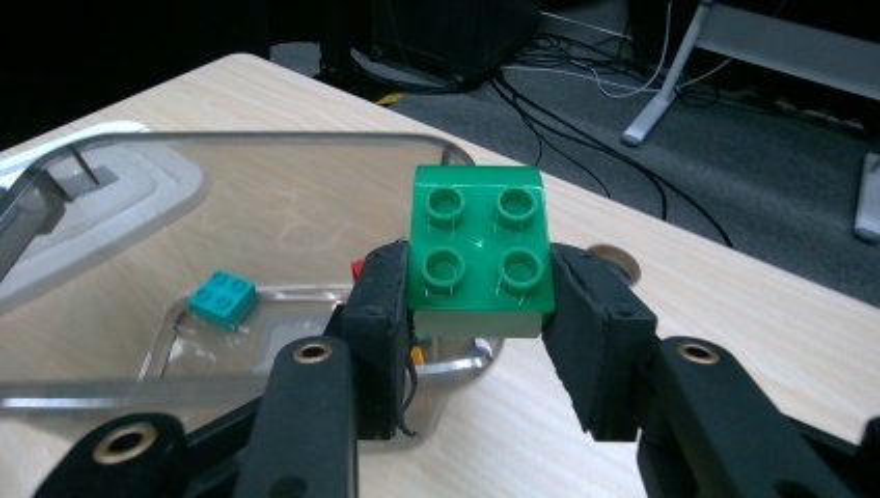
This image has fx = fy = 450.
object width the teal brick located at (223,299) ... 1.5 inches.
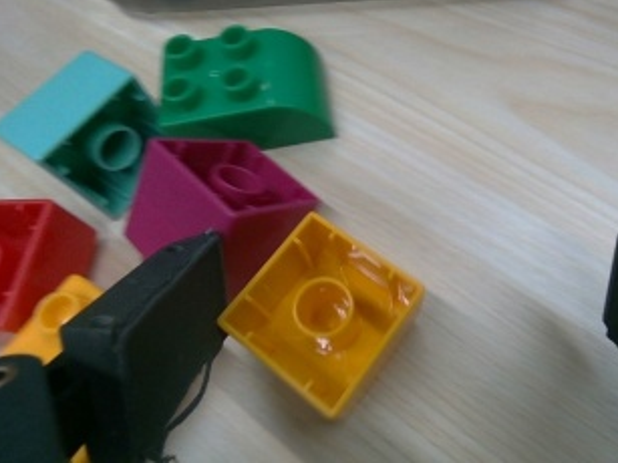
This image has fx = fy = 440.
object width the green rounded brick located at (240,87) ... 1.2 inches.
